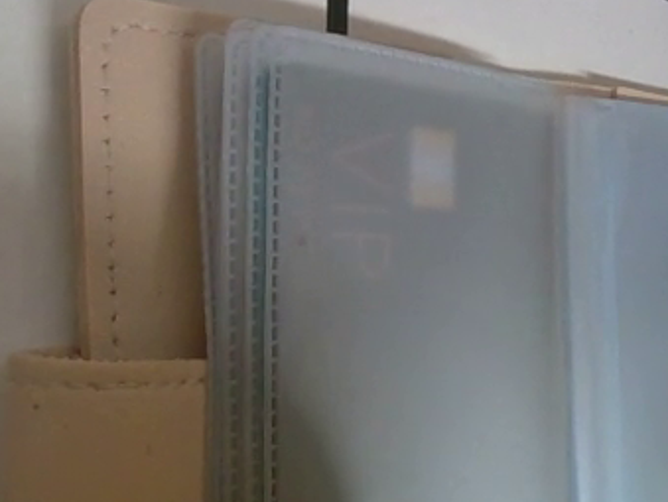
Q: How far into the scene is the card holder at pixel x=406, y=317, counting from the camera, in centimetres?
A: 10.7
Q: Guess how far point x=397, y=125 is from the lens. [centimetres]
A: 10.9
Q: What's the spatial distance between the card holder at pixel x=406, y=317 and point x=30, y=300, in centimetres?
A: 4.8
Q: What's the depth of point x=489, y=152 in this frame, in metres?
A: 0.119
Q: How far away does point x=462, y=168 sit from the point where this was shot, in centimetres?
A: 11.5
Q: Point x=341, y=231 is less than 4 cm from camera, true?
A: no
